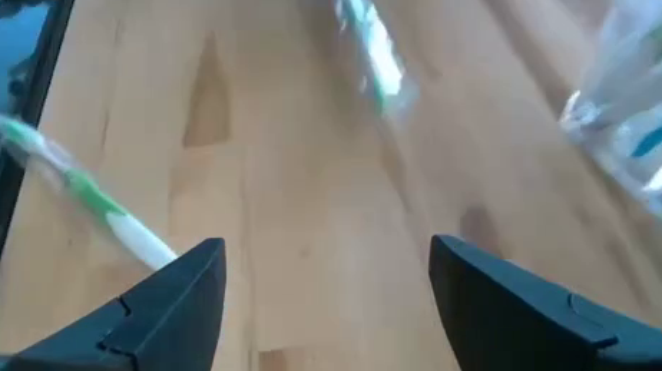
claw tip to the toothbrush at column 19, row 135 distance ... 25.5 cm
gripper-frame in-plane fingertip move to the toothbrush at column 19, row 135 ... left: 18.0 cm, down: 2.3 cm
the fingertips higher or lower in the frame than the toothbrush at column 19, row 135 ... lower
